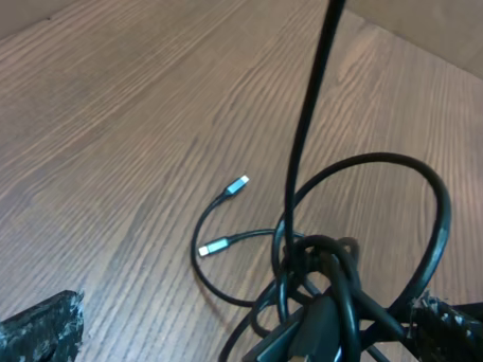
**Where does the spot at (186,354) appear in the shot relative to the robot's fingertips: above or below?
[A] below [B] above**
A

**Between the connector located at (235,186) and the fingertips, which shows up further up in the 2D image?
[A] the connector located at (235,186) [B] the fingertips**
A

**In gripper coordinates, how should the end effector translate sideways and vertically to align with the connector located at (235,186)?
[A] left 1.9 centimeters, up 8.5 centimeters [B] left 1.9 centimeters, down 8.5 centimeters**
B

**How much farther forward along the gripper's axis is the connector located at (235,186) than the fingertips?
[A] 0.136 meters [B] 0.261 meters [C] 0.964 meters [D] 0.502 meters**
B

